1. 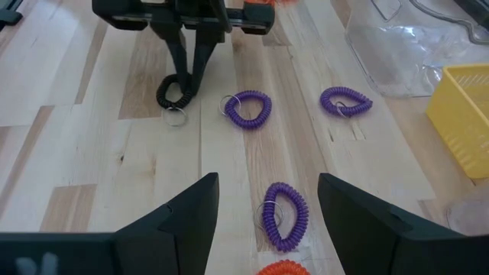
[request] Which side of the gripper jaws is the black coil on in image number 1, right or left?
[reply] left
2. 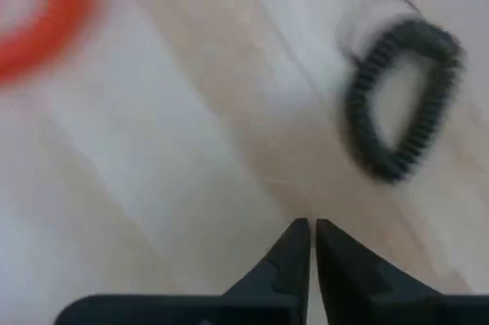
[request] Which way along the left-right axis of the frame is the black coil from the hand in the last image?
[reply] right
